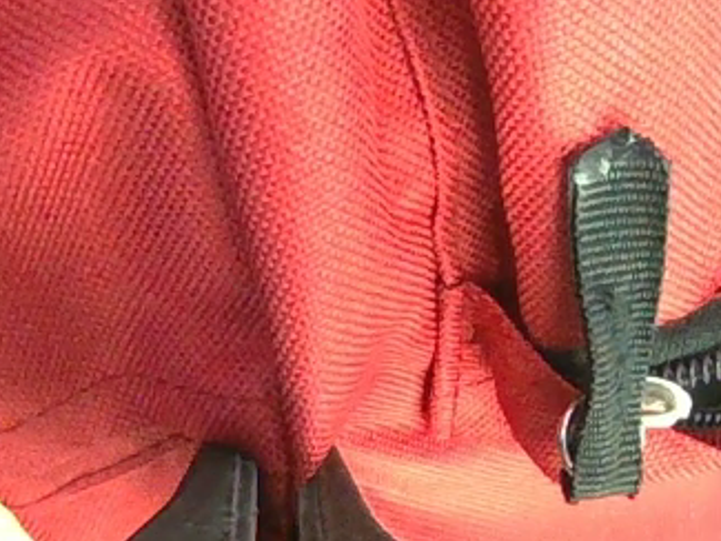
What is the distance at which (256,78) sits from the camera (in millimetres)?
98

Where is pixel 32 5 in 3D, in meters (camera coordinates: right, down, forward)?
(-0.034, -0.028, 0.099)

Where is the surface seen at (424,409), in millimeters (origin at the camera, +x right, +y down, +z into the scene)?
(9, 20, 140)

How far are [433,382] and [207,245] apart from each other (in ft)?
0.138

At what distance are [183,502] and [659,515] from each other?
13.1cm

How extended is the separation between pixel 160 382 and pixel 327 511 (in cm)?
3.3

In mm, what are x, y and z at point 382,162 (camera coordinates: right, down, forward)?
(2, -12, 113)

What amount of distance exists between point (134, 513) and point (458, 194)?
6.7cm

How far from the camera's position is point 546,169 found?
113mm

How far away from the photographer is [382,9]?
0.105 m

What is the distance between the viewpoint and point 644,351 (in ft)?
0.427

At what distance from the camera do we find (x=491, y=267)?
126mm

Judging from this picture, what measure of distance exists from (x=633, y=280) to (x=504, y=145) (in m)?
0.027

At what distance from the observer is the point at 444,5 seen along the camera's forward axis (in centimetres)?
10.5

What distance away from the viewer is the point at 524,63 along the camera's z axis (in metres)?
0.105

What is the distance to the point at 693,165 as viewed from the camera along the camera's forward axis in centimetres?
12.3

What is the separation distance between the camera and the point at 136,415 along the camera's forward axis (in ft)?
0.423
